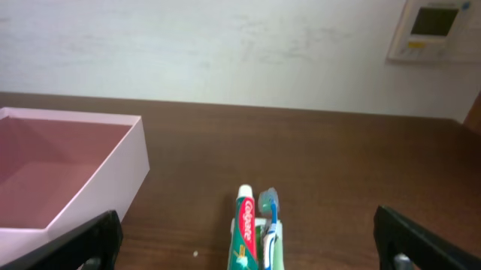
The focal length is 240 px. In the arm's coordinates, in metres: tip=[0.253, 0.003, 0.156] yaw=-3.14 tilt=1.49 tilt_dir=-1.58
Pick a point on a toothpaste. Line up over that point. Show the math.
Toothpaste: at (246, 229)
Where the gripper would land: below the image
Gap right in the image ≈ 0.014 m
Gap up in the image ≈ 0.096 m
Image right, in the arm's axes = (cos(yaw), sin(yaw)) = (cos(-3.14), sin(-3.14)) = (-1.000, -0.002)
Image up, in the arm's axes = (-sin(yaw), cos(yaw)) = (0.002, -1.000)
Move = gap right × image right + gap up × image up = 0.014 × (-1.000, -0.002) + 0.096 × (0.002, -1.000) = (-0.014, -0.096) m
Goal = tip + move = (0.253, 0.003) + (-0.014, -0.096) = (0.239, -0.093) m
Length of the move = √((-0.014)² + (-0.096)²) = 0.097 m
Lined up before the move (within 0.02 m)? 0.097 ≥ 0.02, so no
